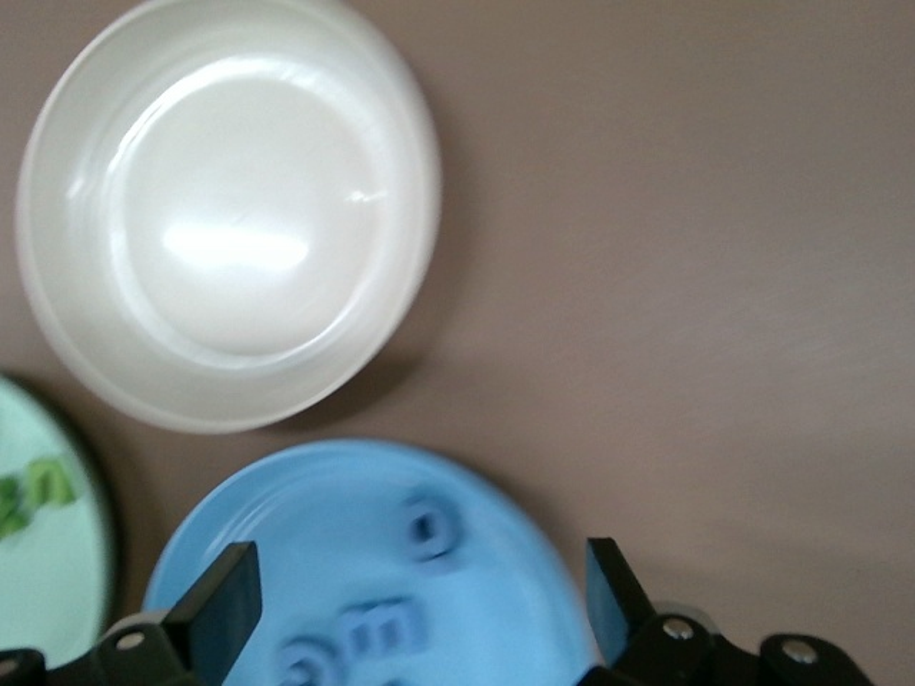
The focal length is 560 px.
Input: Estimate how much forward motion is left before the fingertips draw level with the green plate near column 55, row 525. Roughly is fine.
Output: 0.11 metres
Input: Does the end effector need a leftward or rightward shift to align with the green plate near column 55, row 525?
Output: left
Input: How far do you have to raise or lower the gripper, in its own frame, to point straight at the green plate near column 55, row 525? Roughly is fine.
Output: 0.04 metres down
